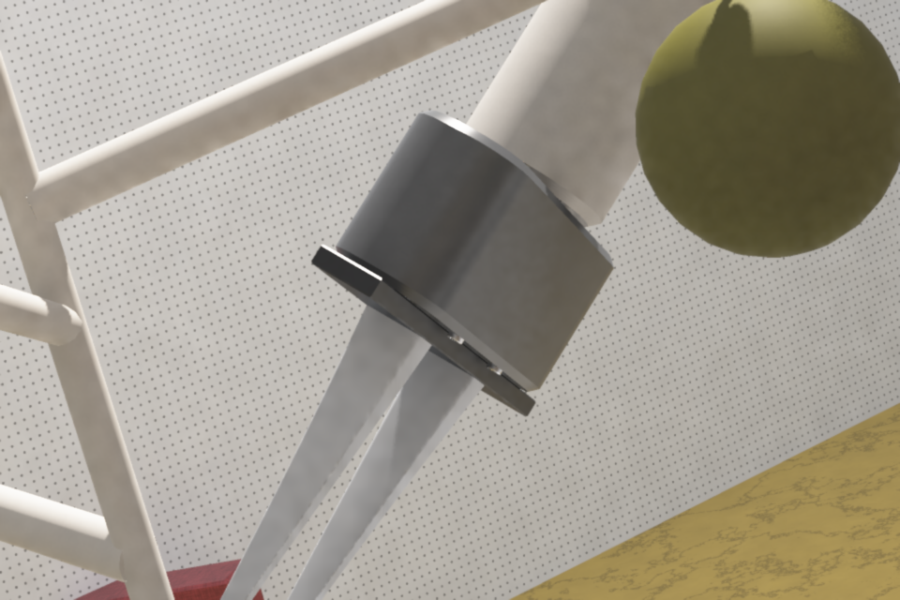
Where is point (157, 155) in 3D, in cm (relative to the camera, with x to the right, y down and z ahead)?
(-6.3, -3.1, 50.5)

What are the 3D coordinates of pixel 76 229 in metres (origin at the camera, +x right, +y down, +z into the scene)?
(-0.468, -0.089, 2.930)

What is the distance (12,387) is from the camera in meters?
2.886

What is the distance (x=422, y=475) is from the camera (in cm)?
321.3

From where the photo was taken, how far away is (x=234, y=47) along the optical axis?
9.999 ft

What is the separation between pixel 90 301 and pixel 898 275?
1.383 meters

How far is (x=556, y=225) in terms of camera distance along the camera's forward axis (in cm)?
67.1

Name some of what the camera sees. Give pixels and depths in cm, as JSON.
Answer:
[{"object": "ball", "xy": [770, 125], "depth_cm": 53.2}]

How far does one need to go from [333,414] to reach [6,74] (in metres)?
0.193

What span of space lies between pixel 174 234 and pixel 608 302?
0.701m

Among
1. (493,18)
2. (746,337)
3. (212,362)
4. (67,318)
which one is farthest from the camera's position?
(746,337)

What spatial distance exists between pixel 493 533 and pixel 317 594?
102.35 inches

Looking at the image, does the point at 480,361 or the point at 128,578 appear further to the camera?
the point at 480,361

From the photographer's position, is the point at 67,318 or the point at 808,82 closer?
the point at 67,318

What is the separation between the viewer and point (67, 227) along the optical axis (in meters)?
2.924

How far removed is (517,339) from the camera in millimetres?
686

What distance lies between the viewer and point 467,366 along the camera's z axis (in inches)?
27.03

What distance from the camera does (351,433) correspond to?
0.657 m
